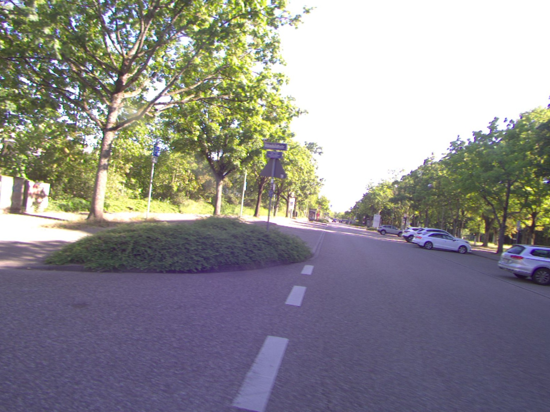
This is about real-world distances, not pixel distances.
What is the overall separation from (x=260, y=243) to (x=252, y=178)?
1163 inches

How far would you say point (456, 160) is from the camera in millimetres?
27808

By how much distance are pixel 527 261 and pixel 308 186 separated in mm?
40405

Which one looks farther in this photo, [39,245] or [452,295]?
[452,295]

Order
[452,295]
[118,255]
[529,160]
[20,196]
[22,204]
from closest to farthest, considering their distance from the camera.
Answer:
[118,255]
[452,295]
[20,196]
[22,204]
[529,160]

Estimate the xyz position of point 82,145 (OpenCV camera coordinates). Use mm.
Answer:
(-9207, -2780, 16458)

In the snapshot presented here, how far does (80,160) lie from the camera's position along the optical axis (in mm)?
14728

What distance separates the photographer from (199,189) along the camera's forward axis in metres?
31.3

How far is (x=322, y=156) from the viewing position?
1738 inches

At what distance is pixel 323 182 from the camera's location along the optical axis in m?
46.8

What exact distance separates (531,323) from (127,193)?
18.6 metres

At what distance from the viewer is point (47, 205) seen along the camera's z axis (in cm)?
1201

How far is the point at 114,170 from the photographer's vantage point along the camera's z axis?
1821 centimetres

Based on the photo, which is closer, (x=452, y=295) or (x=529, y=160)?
(x=452, y=295)

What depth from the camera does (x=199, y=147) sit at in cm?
2119

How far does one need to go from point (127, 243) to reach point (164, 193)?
16.6 meters

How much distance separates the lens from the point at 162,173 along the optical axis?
79.7 ft

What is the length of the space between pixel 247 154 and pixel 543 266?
53.5 feet

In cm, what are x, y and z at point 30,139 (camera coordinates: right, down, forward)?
(-863, -226, 1218)

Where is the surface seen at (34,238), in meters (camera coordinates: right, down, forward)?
(-5.61, 0.74, 7.98)

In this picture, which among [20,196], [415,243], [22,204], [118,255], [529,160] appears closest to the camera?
[118,255]

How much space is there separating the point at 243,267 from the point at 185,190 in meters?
20.4
